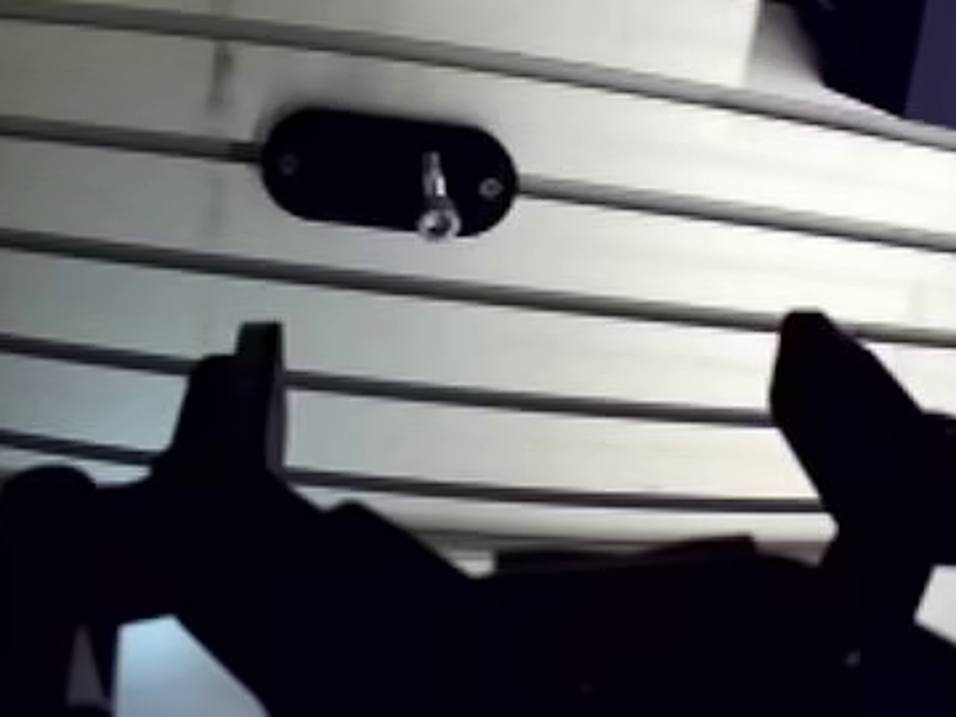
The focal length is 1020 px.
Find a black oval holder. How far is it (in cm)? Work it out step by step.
Pixel: (346, 165)
Edge pixels: (258, 152), (518, 192)
Span in the image = sqrt((518 - 258)^2 + (192 - 152)^2) = 263 px
Physical span ≈ 10.7 cm
Distance from the camera = focal length * physical span / span in the image = 1020 * 10.7 / 263 = 41.5 cm
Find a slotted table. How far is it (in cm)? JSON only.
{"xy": [142, 290], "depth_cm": 43.6}
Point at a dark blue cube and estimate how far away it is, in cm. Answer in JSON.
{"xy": [936, 33], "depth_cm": 33.8}
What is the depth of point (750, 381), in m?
0.458
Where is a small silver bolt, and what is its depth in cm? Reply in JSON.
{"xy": [434, 203], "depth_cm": 37.7}
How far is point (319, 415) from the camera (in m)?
0.456
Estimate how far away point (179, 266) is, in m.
0.437
